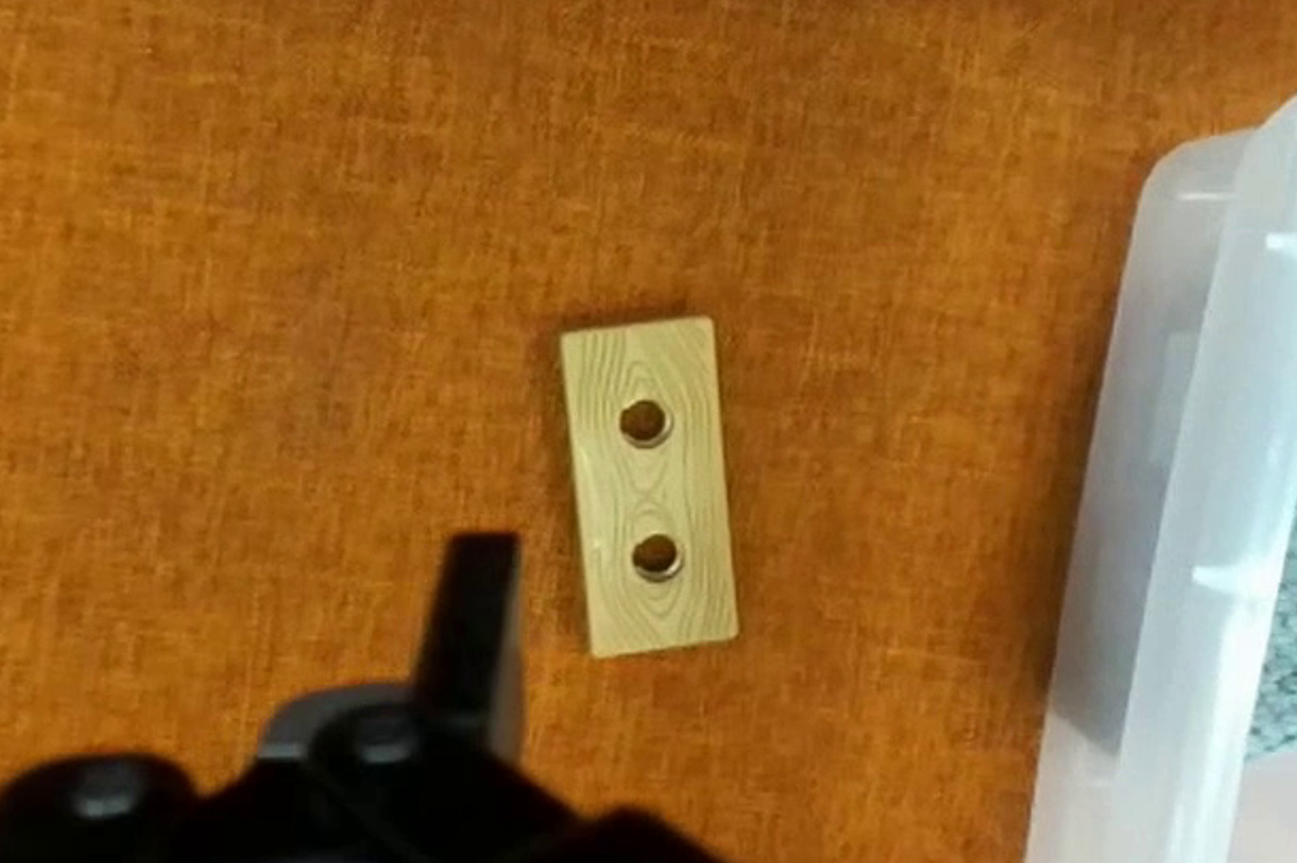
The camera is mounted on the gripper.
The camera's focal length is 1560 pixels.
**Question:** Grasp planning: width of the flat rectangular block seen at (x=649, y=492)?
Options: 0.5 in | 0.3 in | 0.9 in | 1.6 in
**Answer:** 1.6 in

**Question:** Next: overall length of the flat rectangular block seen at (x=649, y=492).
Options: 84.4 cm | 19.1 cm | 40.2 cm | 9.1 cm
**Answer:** 9.1 cm

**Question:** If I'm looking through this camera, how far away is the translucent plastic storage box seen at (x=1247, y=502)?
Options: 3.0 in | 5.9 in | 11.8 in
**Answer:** 11.8 in

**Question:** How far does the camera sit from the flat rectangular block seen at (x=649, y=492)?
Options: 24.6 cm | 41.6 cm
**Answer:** 41.6 cm

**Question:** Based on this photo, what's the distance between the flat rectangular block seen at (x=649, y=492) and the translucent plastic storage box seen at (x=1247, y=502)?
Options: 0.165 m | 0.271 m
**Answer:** 0.165 m

